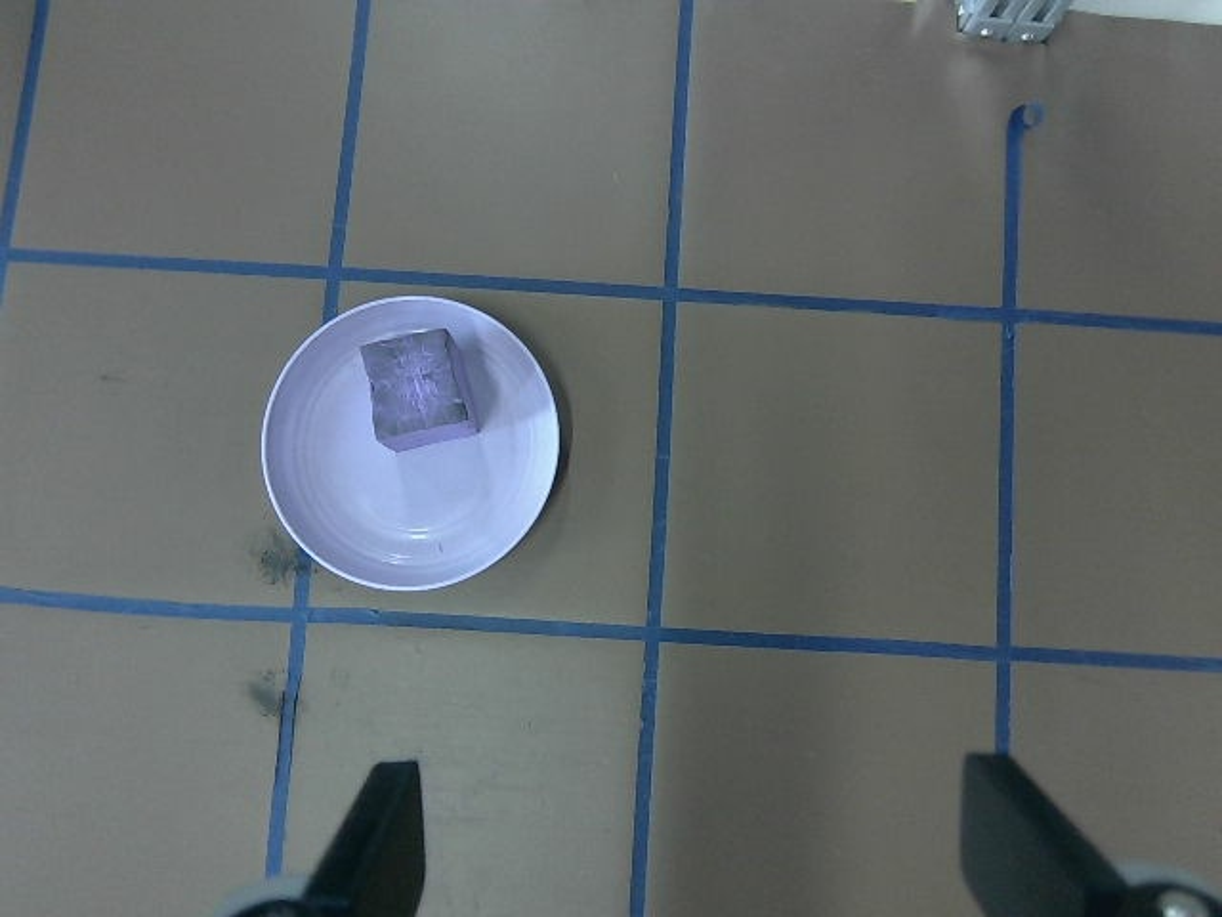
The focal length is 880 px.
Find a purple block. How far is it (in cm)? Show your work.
Position in the image: (417, 388)
Endpoints: (406, 335), (428, 444)
Size in the image = sqrt((428 - 406)^2 + (444 - 335)^2) = 111 px
Actual size ≈ 7.2 cm
Depth = focal length * actual size / size in the image = 880 * 7.2 / 111 = 57.1 cm
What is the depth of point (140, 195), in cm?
63.9
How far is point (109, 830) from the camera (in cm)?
58.3
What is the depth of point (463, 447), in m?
0.616
